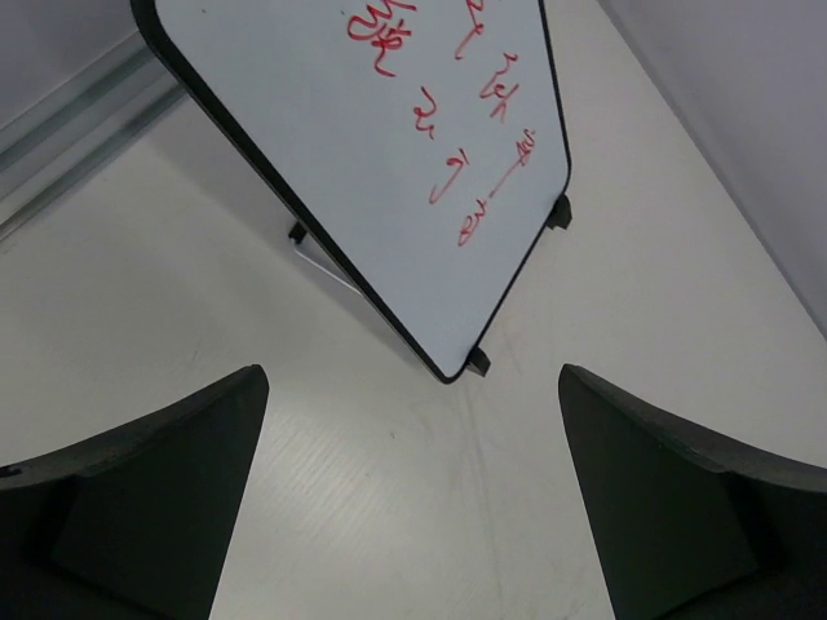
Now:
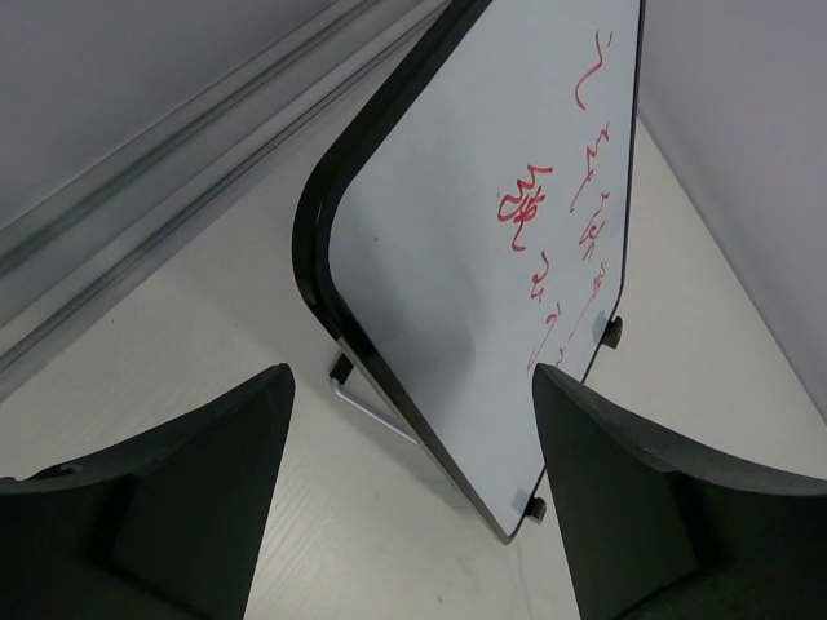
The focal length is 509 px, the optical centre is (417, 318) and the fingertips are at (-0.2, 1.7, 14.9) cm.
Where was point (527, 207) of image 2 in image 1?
[388, 35]
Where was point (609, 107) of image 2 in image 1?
out of view
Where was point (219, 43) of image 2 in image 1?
out of view
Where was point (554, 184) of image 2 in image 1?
[423, 23]
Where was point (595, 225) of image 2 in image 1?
[501, 84]
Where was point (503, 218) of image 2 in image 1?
[355, 37]
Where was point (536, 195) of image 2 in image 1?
[398, 28]
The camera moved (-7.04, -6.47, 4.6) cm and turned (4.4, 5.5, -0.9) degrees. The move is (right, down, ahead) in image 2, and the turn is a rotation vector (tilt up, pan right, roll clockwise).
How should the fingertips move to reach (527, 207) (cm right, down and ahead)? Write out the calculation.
Same point in image 1: (388, 35)
Lens distortion: small
Corrected for the turn = (388, 35) rotated by (-4.4, -5.5, 0.9) degrees = (345, 81)
Shift in x = 345 - 527 = -182 px
Pixels from centre = 345 - 417 = -72 px
Depth = (focal length · move right - pixels from centre · move ahead) / shift = (509 · (-7.04) - (-72) · 4.6) / (-182) = (-3583.36 - (-331.2)) / (-182) = -3252.16 / (-182) = 17.9 cm
Right of the camera = (x - centre x) · depth / focal length = (527 - 417) · 17.9 / 509 = 3.9 cm
Down from the camera = (y - centre y) · depth / focal length = (207 - 318) · 17.9 / 509 = -3.9 cm
From the fingertips = (right, down, depth) - fingertips = (3.9, -3.9, 17.9) - (-0.2, 1.7, 14.9) = (4.1, -5.6, 3.0) cm
If I closed now, would that point be between the fingertips? no
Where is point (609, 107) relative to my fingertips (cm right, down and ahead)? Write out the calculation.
Same point in image 1: out of view, so can't triangulate
Estimated depth ≈ 22.4 cm
Right of the camera ≈ 8.6 cm
Down from the camera ≈ -9.4 cm
From the fingertips = (right, down, depth) - fingertips = (8.6, -9.4, 22.4) - (-0.2, 1.7, 14.9) = (8.8, -11.1, 7.5) cm
If I closed now, would that point be between the fingertips? no
